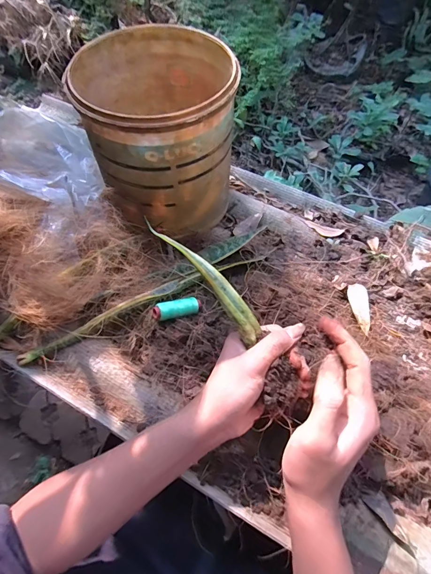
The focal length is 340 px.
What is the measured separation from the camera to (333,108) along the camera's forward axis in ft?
6.82

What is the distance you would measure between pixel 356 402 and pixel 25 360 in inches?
14.04

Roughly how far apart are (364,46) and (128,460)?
103.51 inches

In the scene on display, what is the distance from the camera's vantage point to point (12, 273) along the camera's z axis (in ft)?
1.26

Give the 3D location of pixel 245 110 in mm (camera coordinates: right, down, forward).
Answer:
(155, -920, 1787)

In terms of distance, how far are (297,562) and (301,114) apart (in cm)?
225.2

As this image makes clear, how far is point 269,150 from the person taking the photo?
182.5cm

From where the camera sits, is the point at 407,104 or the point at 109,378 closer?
the point at 109,378

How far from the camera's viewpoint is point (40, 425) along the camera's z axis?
3.378 feet

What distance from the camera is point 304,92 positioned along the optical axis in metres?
2.12

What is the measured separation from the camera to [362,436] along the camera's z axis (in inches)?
9.60

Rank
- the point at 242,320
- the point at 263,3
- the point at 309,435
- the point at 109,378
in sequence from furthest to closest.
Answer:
the point at 263,3 > the point at 109,378 > the point at 242,320 > the point at 309,435

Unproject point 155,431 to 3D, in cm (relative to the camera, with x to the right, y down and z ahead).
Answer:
(-5.3, 12.7, 30.1)

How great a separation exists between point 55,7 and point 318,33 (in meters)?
1.59

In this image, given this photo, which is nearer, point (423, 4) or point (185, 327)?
point (185, 327)

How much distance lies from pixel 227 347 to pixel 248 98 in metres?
1.76

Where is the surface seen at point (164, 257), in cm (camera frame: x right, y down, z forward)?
(-6.7, -3.8, 44.7)

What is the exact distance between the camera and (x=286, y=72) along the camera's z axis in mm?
1784

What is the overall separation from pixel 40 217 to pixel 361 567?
0.51 meters

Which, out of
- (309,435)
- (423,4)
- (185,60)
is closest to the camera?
(309,435)

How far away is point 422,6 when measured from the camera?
1.96 metres

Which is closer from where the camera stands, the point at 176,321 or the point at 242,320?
the point at 242,320

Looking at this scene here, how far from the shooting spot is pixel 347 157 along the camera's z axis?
169.5 cm
